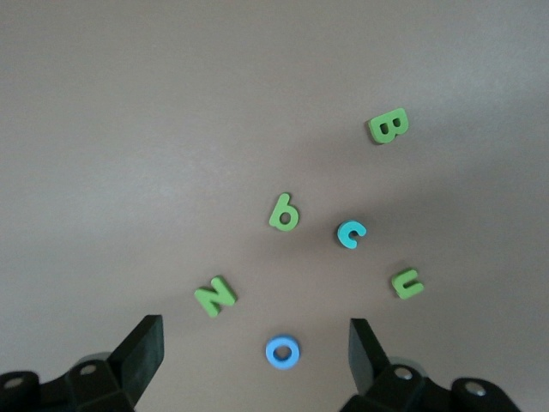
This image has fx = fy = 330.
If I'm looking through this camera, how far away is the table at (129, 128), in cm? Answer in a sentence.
The camera sees the table at (129, 128) at a depth of 30.6 cm.

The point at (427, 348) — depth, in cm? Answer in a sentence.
The distance from the camera to the point at (427, 348) is 33.0 cm.

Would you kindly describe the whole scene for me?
A camera looks down on a plain, greyish surface with a few small, colourful character shapes scattered across it. Some of the shapes are green and others are blue. The dark fingers of a gripper reach in from the bottom corners.

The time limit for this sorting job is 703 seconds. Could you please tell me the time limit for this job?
703 seconds.

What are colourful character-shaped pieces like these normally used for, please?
Learning letters and numbers, or spelling words.

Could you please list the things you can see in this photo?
Several green and blue letter- or number-shaped pieces lie on a plain greyish surface, with two black gripper fingers at the bottom edge.

